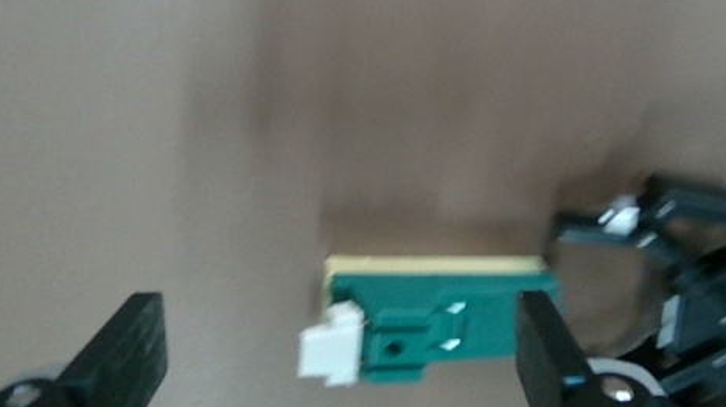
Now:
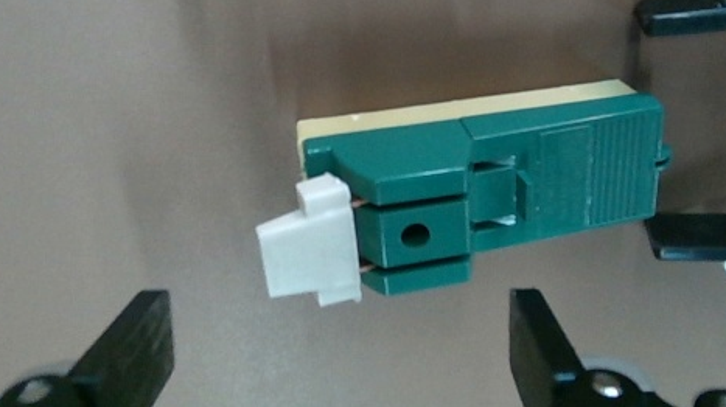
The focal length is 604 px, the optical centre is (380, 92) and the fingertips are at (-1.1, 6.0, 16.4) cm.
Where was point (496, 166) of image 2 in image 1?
[451, 308]
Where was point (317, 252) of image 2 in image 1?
[335, 352]
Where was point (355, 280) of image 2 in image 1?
[354, 372]
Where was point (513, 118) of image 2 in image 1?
[466, 278]
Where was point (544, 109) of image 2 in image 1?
[486, 276]
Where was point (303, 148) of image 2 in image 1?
[332, 279]
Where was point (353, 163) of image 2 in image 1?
[363, 296]
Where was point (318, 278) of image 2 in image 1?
[330, 369]
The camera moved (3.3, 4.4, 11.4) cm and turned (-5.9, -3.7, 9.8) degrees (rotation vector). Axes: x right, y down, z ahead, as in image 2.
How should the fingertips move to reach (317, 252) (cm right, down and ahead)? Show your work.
Match in image 1: (335, 352)
Lens distortion: small
Without the rotation = (335, 352) rotated by (5.9, 3.7, -9.8) degrees = (413, 282)
Shift in x = 413 - 317 = 96 px
Pixels from centre = 413 - 380 = 33 px
Depth = (focal length * move right - pixels from centre * move ahead) / shift = (604 * 3.3 - 33 * 11.4) / 96 = (1993.2 - 376.2) / 96 = 1617 / 96 = 16.8 cm
Right of the camera = (x - centre x) * depth / focal length = (317 - 380) * 16.8 / 604 = -1.8 cm
Down from the camera = (y - centre y) * depth / focal length = (252 - 92) * 16.8 / 604 = 4.5 cm
From the fingertips = (right, down, depth) - fingertips = (-1.8, 4.5, 16.8) - (-1.1, 6.0, 16.4) = (-0.7, -1.5, 0.4) cm
Between the fingers? maybe
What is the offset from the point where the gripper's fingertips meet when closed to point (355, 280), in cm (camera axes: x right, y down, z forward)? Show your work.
Match in image 1: (354, 372)
Lens distortion: small
Without the rotation = (354, 372) rotated by (5.9, 3.7, -9.8) degrees = (434, 297)
Shift in x = 434 - 355 = 79 px
Pixels from centre = 434 - 380 = 54 px
Depth = (focal length * move right - pixels from centre * move ahead) / shift = (604 * 3.3 - 54 * 11.4) / 79 = (1993.2 - 615.6) / 79 = 1377.6 / 79 = 17.4 cm
Right of the camera = (x - centre x) * depth / focal length = (355 - 380) * 17.4 / 604 = -0.7 cm
Down from the camera = (y - centre y) * depth / focal length = (280 - 92) * 17.4 / 604 = 5.4 cm
From the fingertips = (right, down, depth) - fingertips = (-0.7, 5.4, 17.4) - (-1.1, 6.0, 16.4) = (0.4, -0.6, 1.0) cm
Between the fingers? maybe
